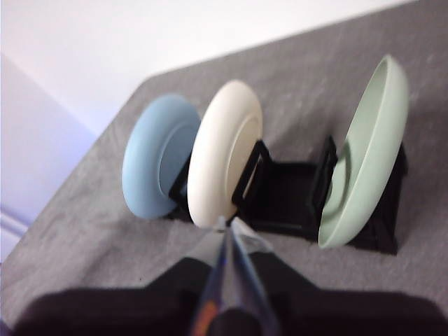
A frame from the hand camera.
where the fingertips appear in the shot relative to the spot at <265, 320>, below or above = Above.
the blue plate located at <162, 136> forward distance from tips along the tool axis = 11.9 in.
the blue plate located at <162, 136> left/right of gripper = Left.
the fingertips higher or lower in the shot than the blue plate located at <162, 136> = Lower.
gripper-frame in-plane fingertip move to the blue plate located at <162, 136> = Left by 3.6 in; down by 1.8 in.
